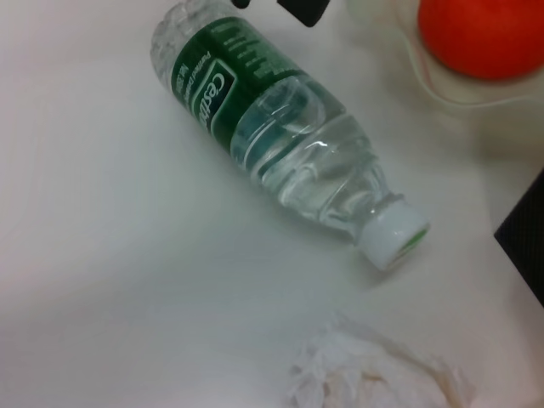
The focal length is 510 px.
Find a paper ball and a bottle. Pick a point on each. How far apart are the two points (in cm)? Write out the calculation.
Paper ball: at (374, 374), depth ≈ 23.7 cm
Bottle: at (281, 162), depth ≈ 23.6 cm
Gap in the image plane ≈ 10.6 cm
Depth gap = 23.7 - 23.6 = 0.1 cm
Total distance = sqrt(gap in the image plane^2 + depth gap^2) = sqrt(10.6^2 + 0.1^2) = 10.6 cm
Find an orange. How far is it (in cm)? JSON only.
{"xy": [484, 33], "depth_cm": 29.4}
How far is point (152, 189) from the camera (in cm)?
28.8
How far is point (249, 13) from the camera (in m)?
0.356
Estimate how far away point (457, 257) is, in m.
0.265
